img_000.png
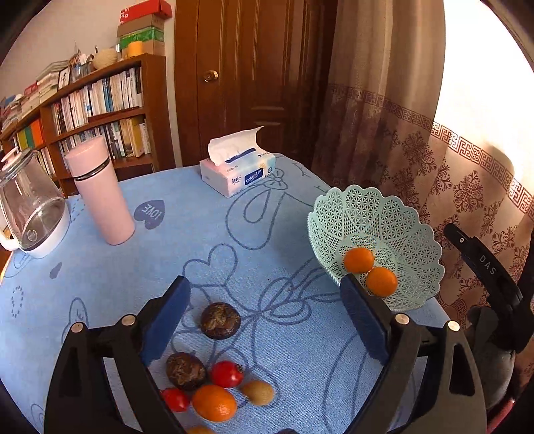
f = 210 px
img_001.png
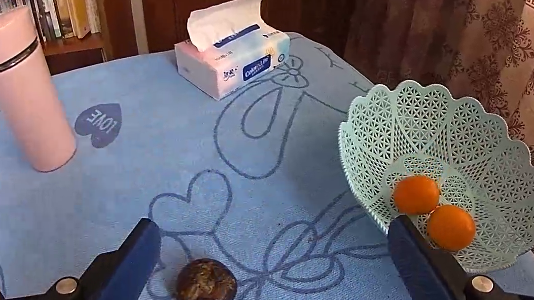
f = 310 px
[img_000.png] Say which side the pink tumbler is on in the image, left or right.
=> Left.
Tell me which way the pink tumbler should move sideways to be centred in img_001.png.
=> Right.
